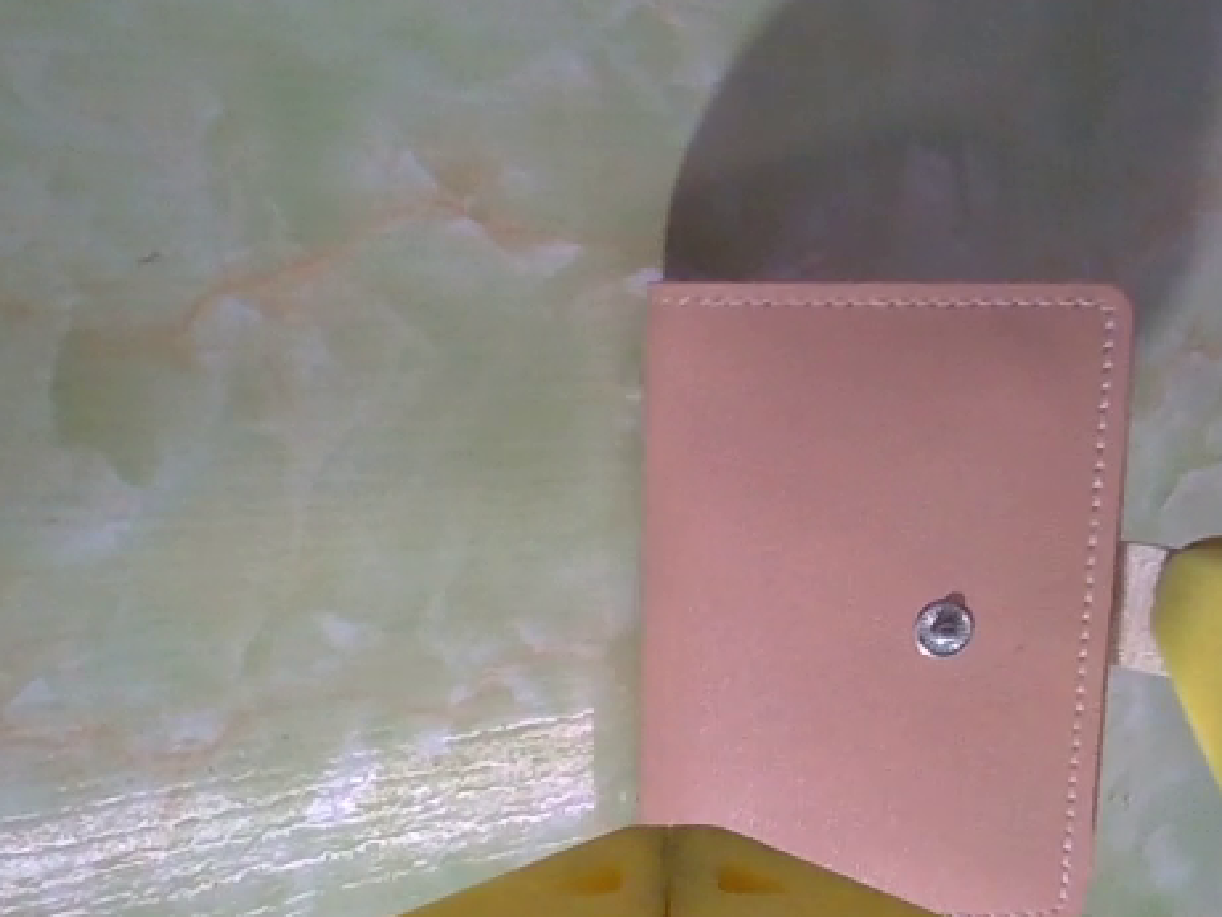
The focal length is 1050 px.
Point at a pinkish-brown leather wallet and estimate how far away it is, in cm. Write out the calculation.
Location: (878, 457)
Edges: (646, 601), (1110, 609)
Span in the image = sqrt((1110 - 646)^2 + (609 - 601)^2) = 464 px
True span ≈ 7.2 cm
Distance from the camera = focal length * true span / span in the image = 1050 * 7.2 / 464 = 16.3 cm
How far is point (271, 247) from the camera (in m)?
0.141
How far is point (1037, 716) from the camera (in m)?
0.163
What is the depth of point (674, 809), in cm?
16.8
